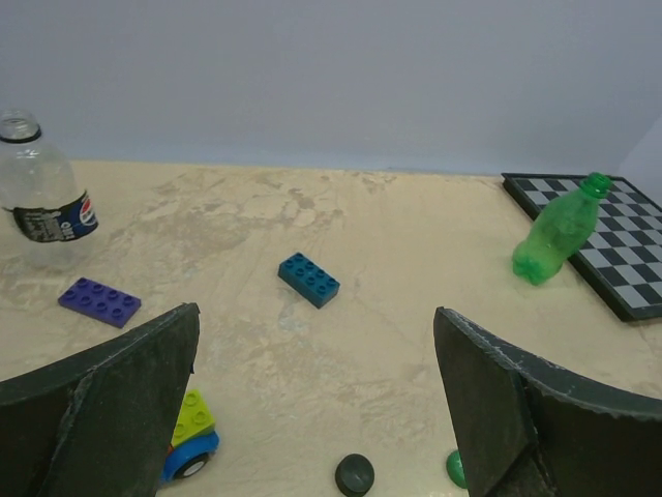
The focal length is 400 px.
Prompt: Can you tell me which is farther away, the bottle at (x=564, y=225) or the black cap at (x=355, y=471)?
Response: The bottle, it's more distant.

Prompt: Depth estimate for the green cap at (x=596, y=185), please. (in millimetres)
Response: 452 millimetres or so.

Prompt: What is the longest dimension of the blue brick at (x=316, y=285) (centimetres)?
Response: around 6.6 centimetres

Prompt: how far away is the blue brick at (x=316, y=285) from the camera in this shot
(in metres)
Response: Depth: 0.434 metres.

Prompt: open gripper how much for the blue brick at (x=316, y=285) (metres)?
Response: About 0.035 metres, judging by the image.

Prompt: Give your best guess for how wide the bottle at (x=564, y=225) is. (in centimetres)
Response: Probably around 6.1 centimetres.

